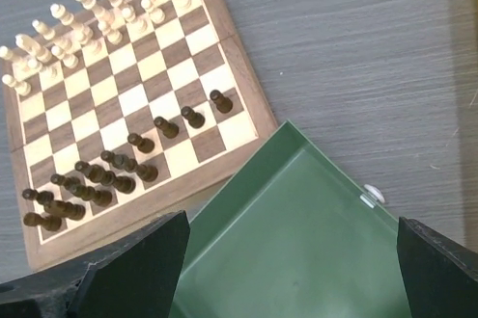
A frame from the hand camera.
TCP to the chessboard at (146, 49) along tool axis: 296 mm.
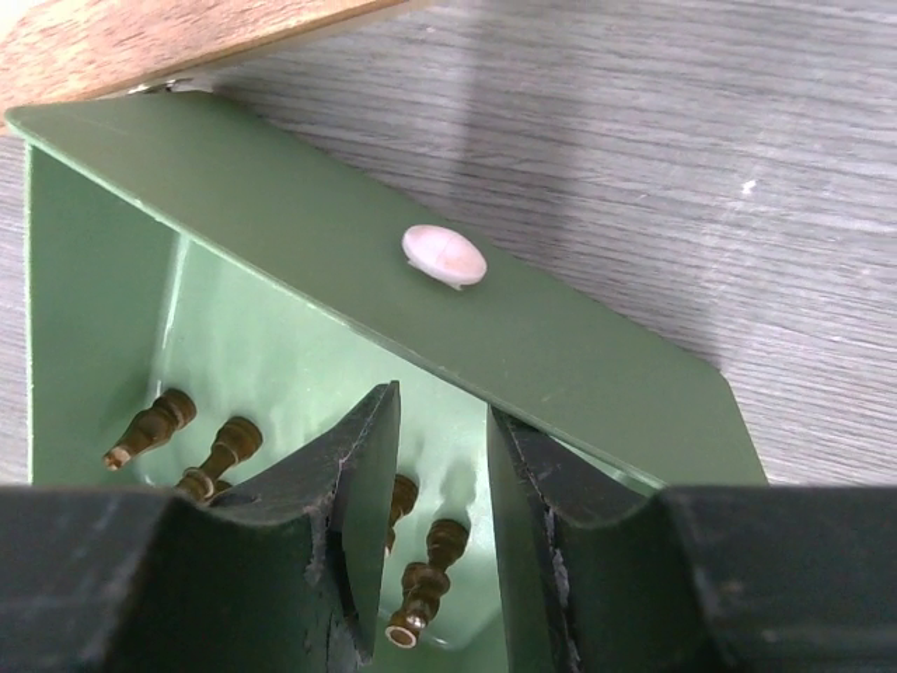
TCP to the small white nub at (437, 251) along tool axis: 16 mm.
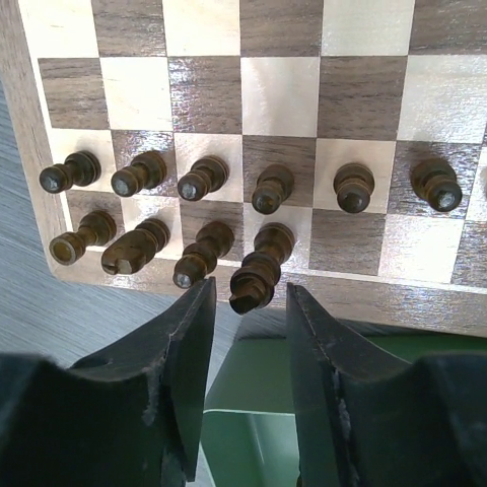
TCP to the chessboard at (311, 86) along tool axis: 60 mm.
